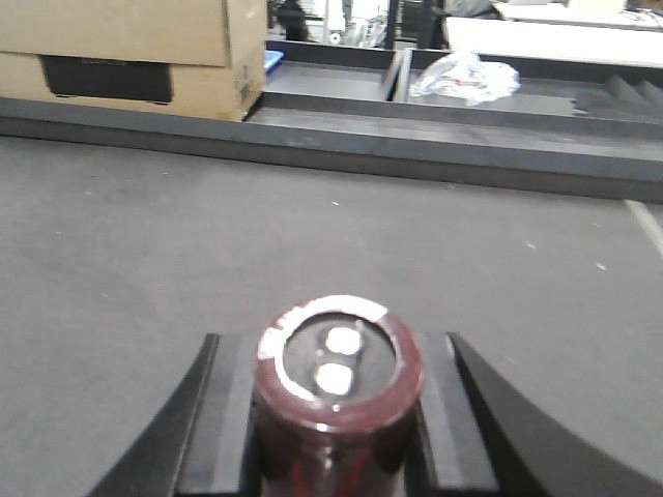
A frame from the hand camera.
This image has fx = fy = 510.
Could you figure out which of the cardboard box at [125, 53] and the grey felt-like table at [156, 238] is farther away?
The cardboard box.
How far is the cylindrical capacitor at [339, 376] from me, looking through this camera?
Around 9.1 centimetres.
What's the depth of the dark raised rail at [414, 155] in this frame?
Around 88.3 centimetres.
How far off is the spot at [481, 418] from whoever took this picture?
Around 8.7 centimetres.
